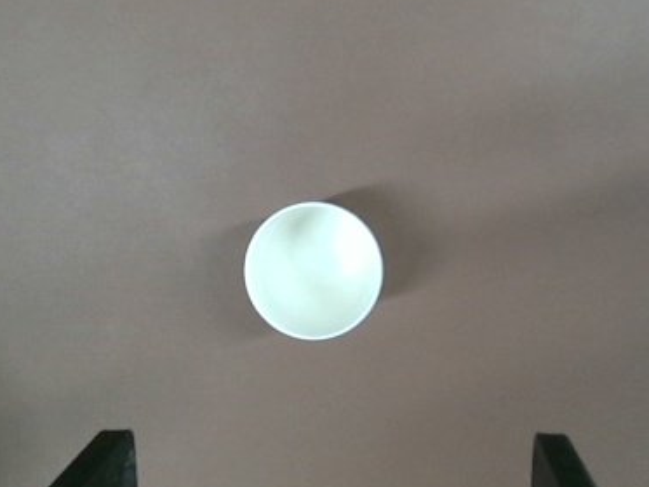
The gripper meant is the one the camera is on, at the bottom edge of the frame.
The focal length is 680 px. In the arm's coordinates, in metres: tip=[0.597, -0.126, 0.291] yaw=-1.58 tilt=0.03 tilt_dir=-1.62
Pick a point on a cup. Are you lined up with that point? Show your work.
Cup: at (314, 258)
Spot straight below the gripper: (346, 269)
Error right in the image: about -0.022 m
Error up in the image: about 0.008 m
Image right, in the arm's axes = (cos(yaw), sin(yaw)) = (cos(-1.58), sin(-1.58)) = (-0.009, -1.000)
Image up, in the arm's axes = (-sin(yaw), cos(yaw)) = (1.000, -0.009)
Move = error right * image right + error up * image up = -0.022 * (-0.009, -1.000) + 0.008 * (1.000, -0.009) = (0.008, 0.022) m
Target = tip + move = (0.597, -0.126) + (0.008, 0.022) = (0.605, -0.104) m
Length of the move = sqrt(0.008^2 + 0.022^2) = 0.023 m
Lined up (within 0.02 m)? 0.023 >= 0.02, so no
